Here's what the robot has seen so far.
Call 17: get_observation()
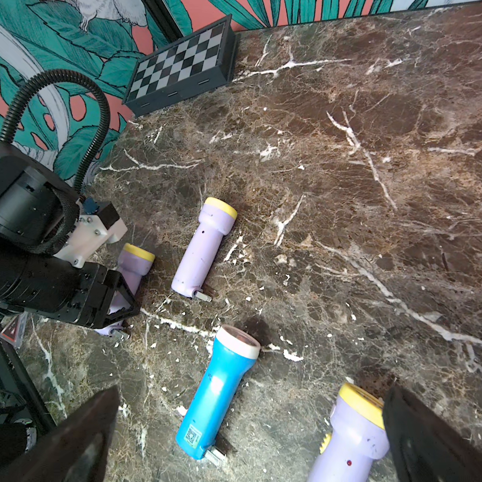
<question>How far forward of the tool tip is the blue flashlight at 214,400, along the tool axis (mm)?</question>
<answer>111 mm</answer>
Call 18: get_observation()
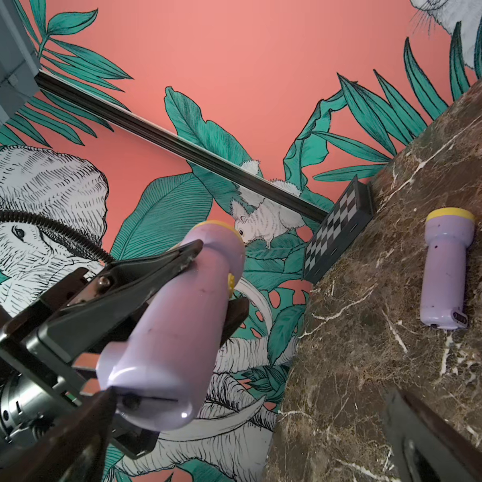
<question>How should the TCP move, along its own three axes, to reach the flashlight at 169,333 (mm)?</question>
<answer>31 mm to the left, 15 mm up and 15 mm forward</answer>
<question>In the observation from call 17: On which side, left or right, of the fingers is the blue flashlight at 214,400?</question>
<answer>Left</answer>
